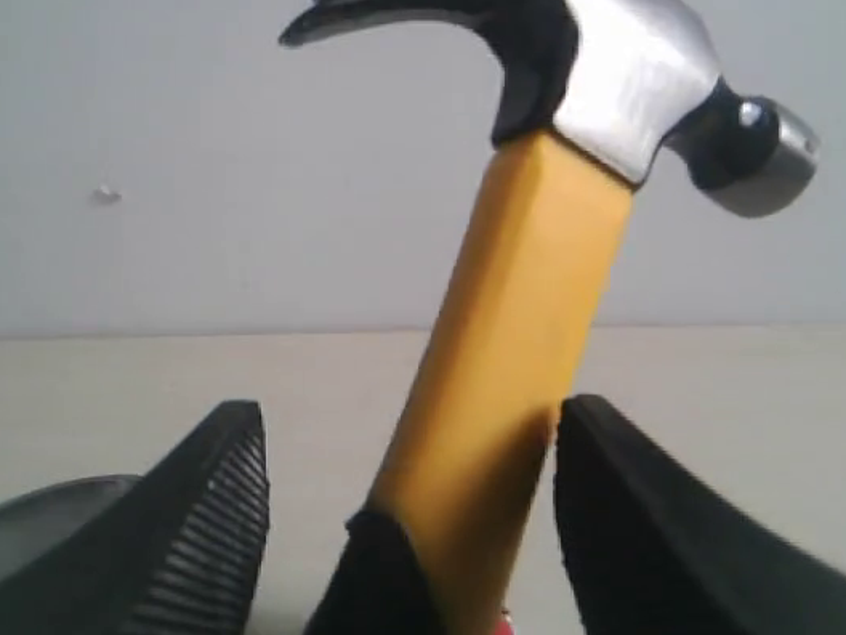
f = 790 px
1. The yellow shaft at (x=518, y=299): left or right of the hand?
Right
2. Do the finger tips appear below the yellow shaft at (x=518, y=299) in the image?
Yes
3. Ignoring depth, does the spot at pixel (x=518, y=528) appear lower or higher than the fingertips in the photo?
Lower
